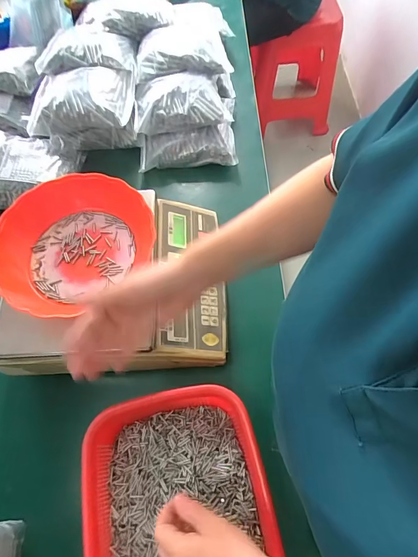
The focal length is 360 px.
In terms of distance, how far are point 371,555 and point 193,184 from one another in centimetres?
62.2

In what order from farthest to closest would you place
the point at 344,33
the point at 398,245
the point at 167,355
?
the point at 344,33
the point at 167,355
the point at 398,245

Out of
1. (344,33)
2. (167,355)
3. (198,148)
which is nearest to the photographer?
(167,355)

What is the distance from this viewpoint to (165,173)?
2.274 feet

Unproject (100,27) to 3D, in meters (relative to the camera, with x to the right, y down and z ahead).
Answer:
(-0.210, -0.484, 0.695)

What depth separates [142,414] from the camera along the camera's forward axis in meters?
0.48

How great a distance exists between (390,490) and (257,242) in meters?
0.24

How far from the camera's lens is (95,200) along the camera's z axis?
514 millimetres

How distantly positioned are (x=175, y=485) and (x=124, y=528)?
0.07m

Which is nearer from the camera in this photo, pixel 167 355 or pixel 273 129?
pixel 167 355

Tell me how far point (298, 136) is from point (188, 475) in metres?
1.57

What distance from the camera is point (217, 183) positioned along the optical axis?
2.277 ft

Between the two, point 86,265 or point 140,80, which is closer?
point 86,265

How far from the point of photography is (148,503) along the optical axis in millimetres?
442

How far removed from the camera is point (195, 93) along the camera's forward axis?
2.132 ft

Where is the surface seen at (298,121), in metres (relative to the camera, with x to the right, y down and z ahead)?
(0.421, -0.740, 1.702)

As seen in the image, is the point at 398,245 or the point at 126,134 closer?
the point at 398,245

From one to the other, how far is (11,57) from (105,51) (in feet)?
0.87

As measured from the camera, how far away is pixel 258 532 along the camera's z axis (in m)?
0.42

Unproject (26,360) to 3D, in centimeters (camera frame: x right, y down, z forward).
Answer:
(-23.3, 10.5, 46.0)

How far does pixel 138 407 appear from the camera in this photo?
458mm

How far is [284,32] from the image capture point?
1.28m

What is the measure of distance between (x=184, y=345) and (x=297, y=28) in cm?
131.8
